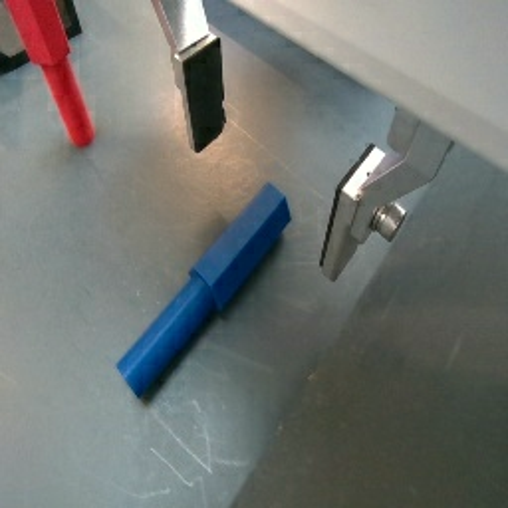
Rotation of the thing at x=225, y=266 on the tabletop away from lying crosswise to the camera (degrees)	47
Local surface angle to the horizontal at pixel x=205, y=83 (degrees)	84
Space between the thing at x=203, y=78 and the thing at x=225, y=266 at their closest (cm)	4
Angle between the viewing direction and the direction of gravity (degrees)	34
